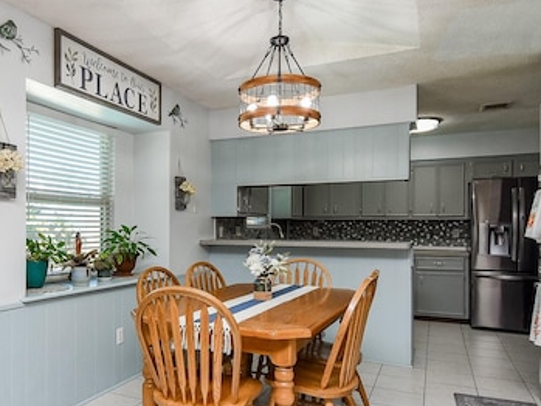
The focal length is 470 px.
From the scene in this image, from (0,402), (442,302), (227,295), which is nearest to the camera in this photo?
(0,402)

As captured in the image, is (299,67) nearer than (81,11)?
No

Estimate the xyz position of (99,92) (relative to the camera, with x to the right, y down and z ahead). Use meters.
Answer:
(-1.17, -0.76, 3.17)

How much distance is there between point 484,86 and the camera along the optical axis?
15.2 ft

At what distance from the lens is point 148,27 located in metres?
2.98

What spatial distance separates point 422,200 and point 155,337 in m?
5.38

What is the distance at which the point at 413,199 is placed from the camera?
263 inches

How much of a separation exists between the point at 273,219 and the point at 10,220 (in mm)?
4516

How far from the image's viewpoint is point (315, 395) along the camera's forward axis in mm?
2200

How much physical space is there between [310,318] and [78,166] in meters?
2.24

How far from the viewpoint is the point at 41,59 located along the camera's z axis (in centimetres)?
270

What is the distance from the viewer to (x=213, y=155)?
495 centimetres

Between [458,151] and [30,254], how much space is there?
18.3ft

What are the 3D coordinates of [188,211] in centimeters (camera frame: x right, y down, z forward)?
(-79, 8, 442)

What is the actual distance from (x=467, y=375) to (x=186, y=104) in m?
3.32

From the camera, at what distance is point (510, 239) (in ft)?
19.5

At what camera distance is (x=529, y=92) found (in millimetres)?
4889

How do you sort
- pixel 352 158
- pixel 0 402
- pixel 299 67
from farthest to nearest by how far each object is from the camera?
pixel 352 158 → pixel 299 67 → pixel 0 402

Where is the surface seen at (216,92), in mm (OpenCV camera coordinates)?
(-512, -987, 4350)

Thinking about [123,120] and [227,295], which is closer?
[227,295]

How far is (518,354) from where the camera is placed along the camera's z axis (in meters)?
4.83

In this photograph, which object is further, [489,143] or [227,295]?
[489,143]

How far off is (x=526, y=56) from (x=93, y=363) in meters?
3.78
